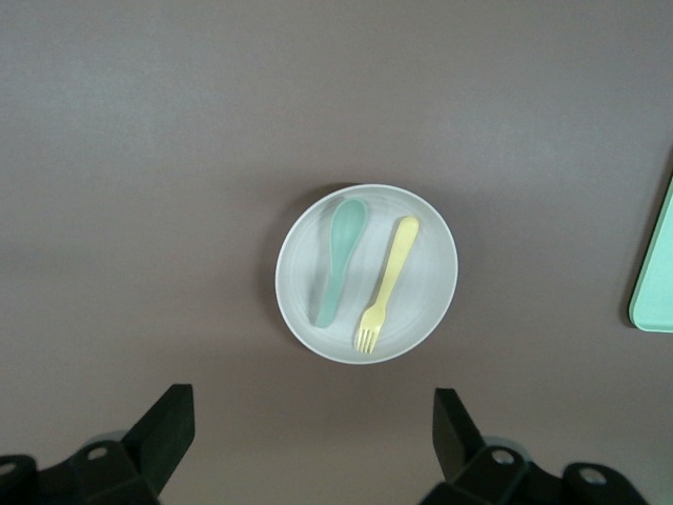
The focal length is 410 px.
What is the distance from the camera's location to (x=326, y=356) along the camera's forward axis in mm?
448

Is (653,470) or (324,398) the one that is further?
(653,470)

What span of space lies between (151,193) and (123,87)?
95 mm

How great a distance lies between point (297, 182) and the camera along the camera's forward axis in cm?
41.7

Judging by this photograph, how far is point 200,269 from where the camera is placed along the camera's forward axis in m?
0.418

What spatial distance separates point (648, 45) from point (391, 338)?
442 mm

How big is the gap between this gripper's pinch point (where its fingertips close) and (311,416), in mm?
350

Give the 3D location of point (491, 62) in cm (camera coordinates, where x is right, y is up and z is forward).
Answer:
(16.0, 20.5, 42.7)

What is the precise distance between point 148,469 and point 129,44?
0.368m

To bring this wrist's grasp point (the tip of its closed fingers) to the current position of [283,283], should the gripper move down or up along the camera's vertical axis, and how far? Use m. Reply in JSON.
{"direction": "up", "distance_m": 0.035}

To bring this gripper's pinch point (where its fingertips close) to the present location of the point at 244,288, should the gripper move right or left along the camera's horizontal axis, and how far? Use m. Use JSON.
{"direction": "left", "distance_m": 0.091}

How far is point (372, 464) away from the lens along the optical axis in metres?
0.525

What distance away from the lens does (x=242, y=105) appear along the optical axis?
388 mm

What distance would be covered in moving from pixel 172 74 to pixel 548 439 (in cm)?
65.5

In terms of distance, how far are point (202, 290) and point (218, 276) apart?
0.023 metres

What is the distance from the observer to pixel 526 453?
1.889 feet

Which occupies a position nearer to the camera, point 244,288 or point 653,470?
point 244,288

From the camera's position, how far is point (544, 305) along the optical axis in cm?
51.9

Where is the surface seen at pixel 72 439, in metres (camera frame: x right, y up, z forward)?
(-0.288, -0.196, 0.434)

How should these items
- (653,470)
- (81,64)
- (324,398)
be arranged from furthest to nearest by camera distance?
(653,470), (324,398), (81,64)

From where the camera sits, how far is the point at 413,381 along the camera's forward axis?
507 millimetres

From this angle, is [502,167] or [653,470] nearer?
[502,167]

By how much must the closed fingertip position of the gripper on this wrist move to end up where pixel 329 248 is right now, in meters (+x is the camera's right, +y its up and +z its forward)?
(-0.001, 0.071, 0.277)

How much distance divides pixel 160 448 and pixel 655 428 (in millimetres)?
759

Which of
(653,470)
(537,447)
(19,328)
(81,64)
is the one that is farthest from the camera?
(653,470)

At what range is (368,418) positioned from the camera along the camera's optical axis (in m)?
0.507

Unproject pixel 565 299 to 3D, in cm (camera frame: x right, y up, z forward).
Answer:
(29.1, -5.5, 52.3)
